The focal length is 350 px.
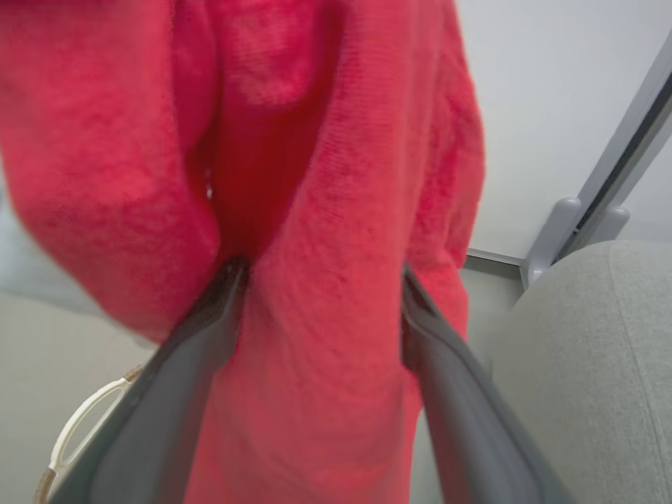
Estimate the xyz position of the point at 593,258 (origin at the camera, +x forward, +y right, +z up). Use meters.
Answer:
(0.385, 0.286, -0.007)

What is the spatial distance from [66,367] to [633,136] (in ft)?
3.345

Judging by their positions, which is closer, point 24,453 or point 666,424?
point 666,424

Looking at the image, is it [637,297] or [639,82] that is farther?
[639,82]

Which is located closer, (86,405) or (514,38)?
(86,405)

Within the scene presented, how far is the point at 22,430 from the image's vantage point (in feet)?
1.622

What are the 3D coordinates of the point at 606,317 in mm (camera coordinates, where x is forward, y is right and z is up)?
(317, 248, -60)

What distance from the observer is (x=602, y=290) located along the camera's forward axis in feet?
1.119

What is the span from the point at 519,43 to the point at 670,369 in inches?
17.73

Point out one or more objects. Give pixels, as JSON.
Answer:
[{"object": "fabric", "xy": [315, 316]}]

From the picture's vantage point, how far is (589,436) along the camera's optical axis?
26.2cm

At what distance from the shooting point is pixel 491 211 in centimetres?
67.6

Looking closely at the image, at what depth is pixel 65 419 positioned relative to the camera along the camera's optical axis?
0.514m

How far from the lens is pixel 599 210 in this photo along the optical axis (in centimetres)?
61.8

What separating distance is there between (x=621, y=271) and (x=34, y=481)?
2.603 ft

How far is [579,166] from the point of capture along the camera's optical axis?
57.7cm

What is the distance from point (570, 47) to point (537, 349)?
0.418m

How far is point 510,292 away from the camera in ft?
2.510
